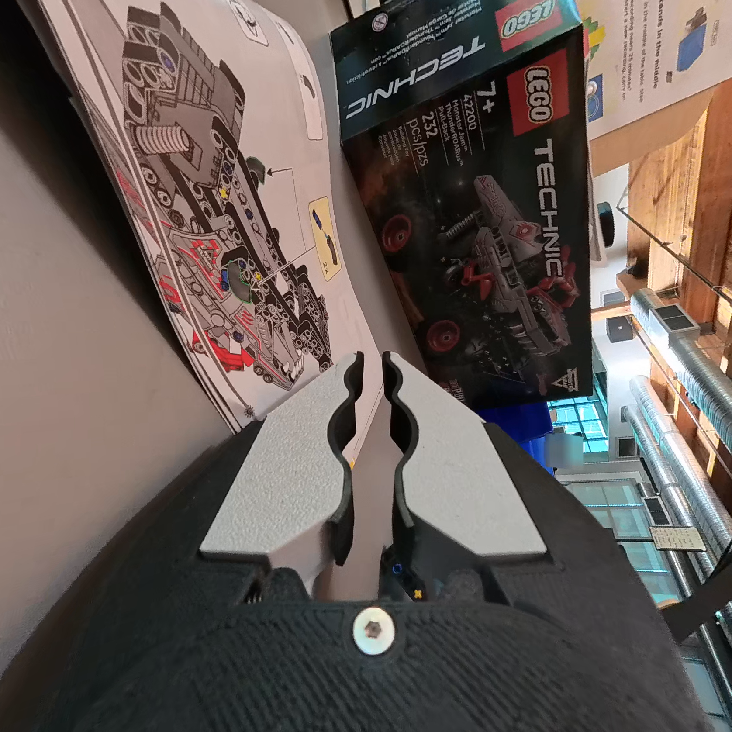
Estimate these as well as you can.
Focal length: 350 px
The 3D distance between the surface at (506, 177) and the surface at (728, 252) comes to 6.16 m.
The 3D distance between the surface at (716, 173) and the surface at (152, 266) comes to 6.15 m.
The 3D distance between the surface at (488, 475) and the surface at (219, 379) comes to 0.08 m.
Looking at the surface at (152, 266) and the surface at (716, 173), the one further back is the surface at (716, 173).
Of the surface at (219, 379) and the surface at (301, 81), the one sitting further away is the surface at (301, 81).
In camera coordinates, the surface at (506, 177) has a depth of 0.23 m.
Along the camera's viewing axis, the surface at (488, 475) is 0.08 m out.
